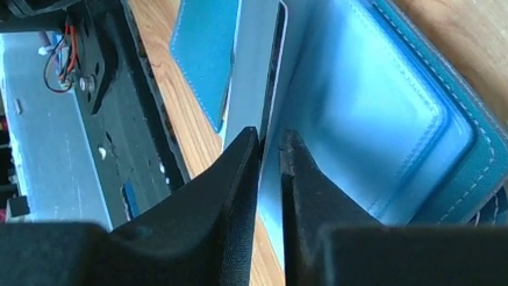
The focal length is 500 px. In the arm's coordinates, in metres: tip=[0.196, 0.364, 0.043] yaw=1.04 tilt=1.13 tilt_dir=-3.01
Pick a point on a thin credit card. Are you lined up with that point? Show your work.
Thin credit card: pixel (256, 56)
Spot straight below the gripper: (335, 132)
Error right in the picture ≈ -0.012 m
Error up in the picture ≈ 0.025 m
Picture right, in the arm's axes = (cos(yaw), sin(yaw)) = (cos(1.04), sin(1.04)) = (0.506, 0.862)
Picture up, in the arm's axes = (-sin(yaw), cos(yaw)) = (-0.862, 0.506)
Move = error right × picture right + error up × picture up = -0.012 × (0.506, 0.862) + 0.025 × (-0.862, 0.506) = (-0.028, 0.002) m
New position = tip + move = (0.196, 0.364) + (-0.028, 0.002) = (0.168, 0.366) m
Length of the move = √((-0.028)² + 0.002²) = 0.028 m
Lined up (within 0.02 m)? 0.028 ≥ 0.02, so no
